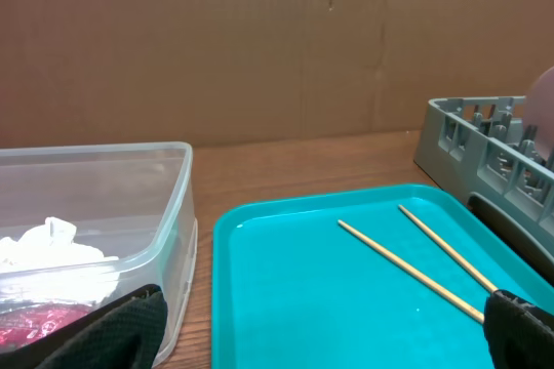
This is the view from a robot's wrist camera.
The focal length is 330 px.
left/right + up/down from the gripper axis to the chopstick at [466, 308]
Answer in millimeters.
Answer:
The gripper should go 126 millimeters to the right and 159 millimeters down.
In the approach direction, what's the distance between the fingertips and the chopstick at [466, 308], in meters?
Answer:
The chopstick at [466, 308]: 0.150 meters.
